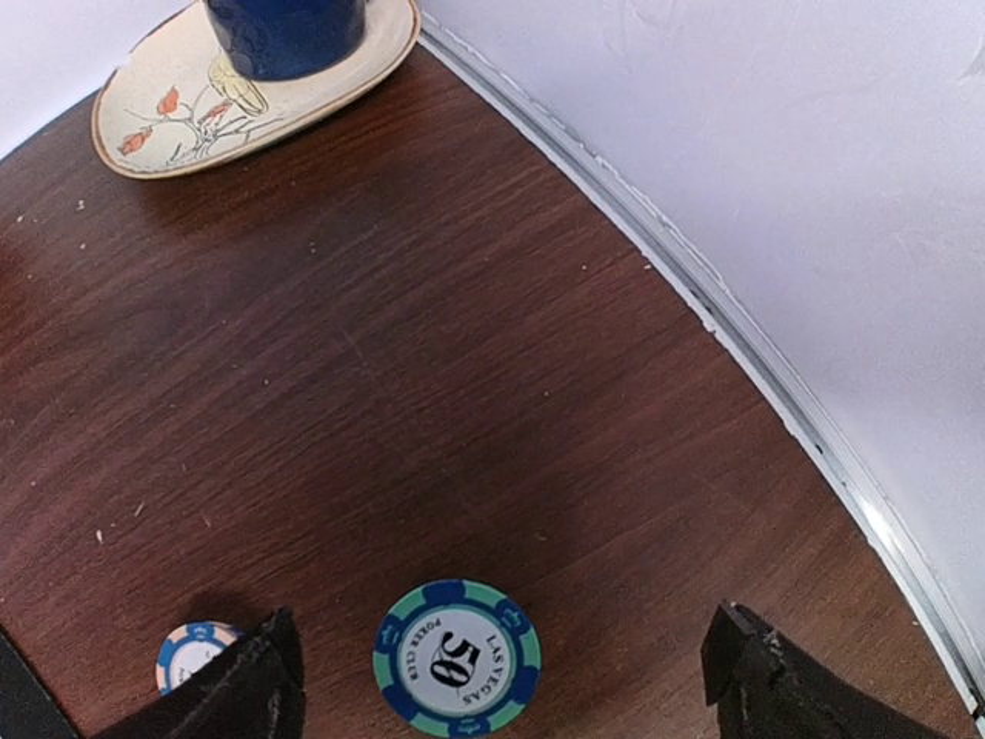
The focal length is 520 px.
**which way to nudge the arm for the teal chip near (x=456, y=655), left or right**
Left, judging by the image.

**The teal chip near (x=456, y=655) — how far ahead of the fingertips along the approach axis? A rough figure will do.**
1 centimetre ahead.

